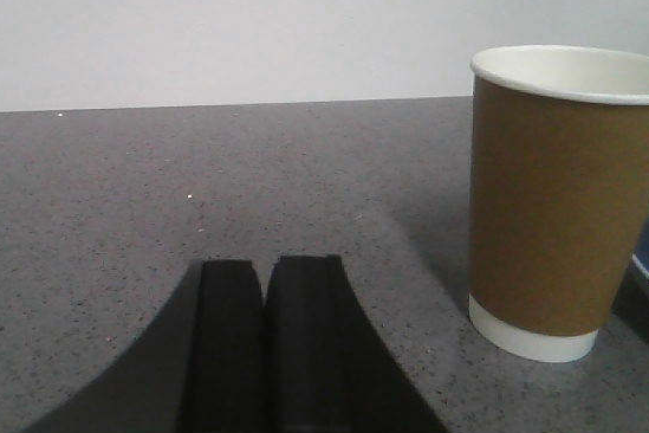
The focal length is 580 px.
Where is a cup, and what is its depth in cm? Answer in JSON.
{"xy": [557, 201], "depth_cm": 23.6}
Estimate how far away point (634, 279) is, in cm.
33.2
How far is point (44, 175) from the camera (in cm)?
46.2
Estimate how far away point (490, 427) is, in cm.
23.2
